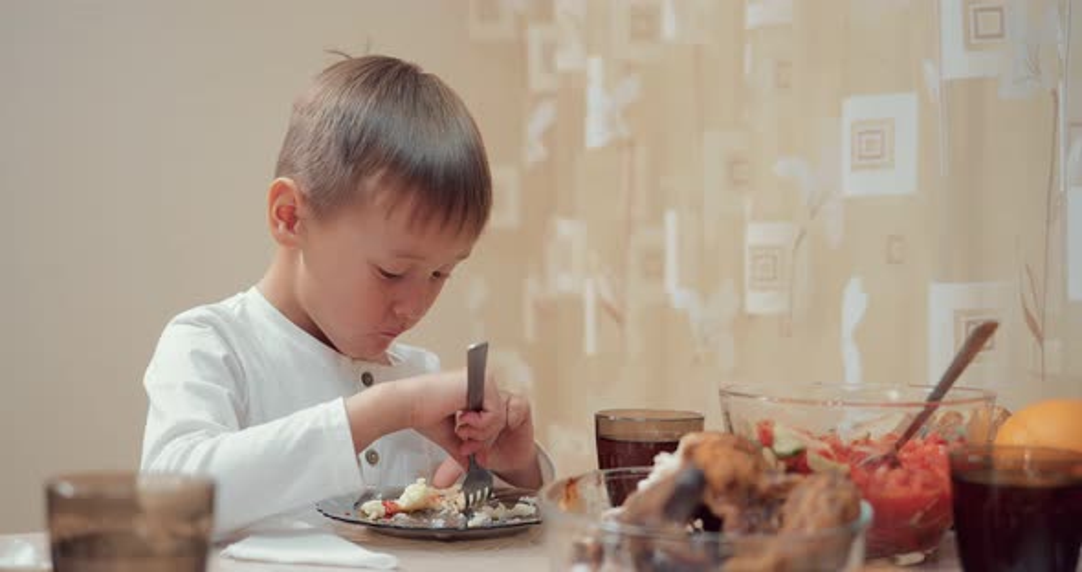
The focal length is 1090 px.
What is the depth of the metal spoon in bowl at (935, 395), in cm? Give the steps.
Edges: (996, 320), (876, 466)
Actual size ≈ 15.2 cm
Apparent size = √((996 − 876)² + (466 − 320)²) = 189 px
Distance = focal length × actual size / apparent size = 1090 × 15.2 / 189 = 87.7 cm
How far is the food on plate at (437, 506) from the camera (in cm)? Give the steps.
Edges: (362, 502), (539, 519)
Actual size ≈ 16.5 cm
Apparent size = √((539 − 362)² + (519 − 502)²) = 178 px
Distance = focal length × actual size / apparent size = 1090 × 16.5 / 178 = 101.0 cm
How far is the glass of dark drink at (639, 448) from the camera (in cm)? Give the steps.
Edges: (593, 427), (704, 427)
Actual size ≈ 10.0 cm
Apparent size = 704 − 593 = 111 px
Distance = focal length × actual size / apparent size = 1090 × 10.0 / 111 = 98.2 cm
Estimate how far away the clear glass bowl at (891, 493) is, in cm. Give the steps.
Edges: (722, 412), (1002, 418)
Actual size ≈ 22.0 cm
Apparent size = √((1002 − 722)² + (418 − 412)²) = 280 px
Distance = focal length × actual size / apparent size = 1090 × 22.0 / 280 = 85.6 cm
